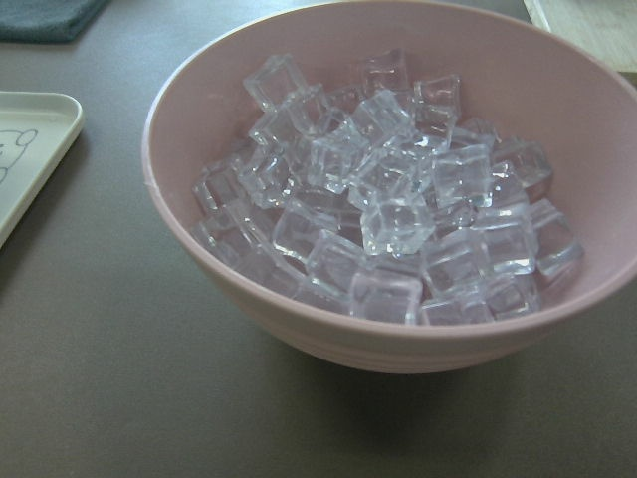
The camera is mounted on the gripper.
Which of pixel <518, 82> and pixel <136, 192> is at the greater distance from the camera?
pixel <136, 192>
is pixel <533, 439> closer than 100 millimeters to the camera
No
Camera-to-pixel <408, 378> range? (in mm) Number only.
213
In this picture, how far from the camera is pixel <386, 453>? (in mm) Number only.
193
how far away is pixel <373, 398> from the camera in this shot
(in mm) Number only.
208
Depth of pixel <506, 414> from the viewer? (in mm) Number only.
203
How far is it from pixel <518, 82> over to pixel <373, 398>? (in mm) Number only.
167
